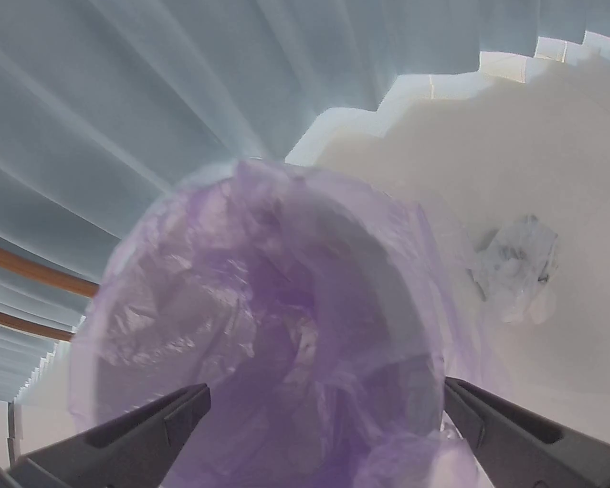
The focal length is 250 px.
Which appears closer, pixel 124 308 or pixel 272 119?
pixel 124 308

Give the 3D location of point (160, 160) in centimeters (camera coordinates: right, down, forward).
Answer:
(-26.3, -15.5, 41.1)

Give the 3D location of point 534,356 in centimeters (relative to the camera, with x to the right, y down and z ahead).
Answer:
(24.8, 11.8, 18.3)

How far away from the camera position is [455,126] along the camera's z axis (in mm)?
373

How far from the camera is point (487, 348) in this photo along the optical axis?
217mm

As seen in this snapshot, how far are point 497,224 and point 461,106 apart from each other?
26.6cm

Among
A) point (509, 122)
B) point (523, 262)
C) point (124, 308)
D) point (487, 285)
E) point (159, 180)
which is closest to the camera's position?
point (124, 308)

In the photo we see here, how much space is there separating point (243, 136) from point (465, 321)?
45.6 cm

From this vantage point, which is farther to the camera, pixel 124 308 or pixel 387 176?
pixel 387 176

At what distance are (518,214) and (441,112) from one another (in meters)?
0.254

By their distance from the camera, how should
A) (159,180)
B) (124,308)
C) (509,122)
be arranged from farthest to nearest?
(159,180), (509,122), (124,308)

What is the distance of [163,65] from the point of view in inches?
12.72

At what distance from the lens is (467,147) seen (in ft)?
1.128

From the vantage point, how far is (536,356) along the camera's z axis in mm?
182

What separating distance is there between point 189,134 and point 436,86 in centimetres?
51.3

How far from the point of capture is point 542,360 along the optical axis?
0.576 feet

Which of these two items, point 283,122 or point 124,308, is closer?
point 124,308

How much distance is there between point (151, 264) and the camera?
150 mm

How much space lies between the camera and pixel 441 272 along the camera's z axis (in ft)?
0.908

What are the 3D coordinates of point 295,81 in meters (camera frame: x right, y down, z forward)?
(-0.023, -0.306, 0.425)

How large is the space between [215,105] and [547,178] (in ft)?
1.720

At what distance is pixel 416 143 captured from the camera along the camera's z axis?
0.395 meters

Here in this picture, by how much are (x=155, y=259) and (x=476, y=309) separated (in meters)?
0.322
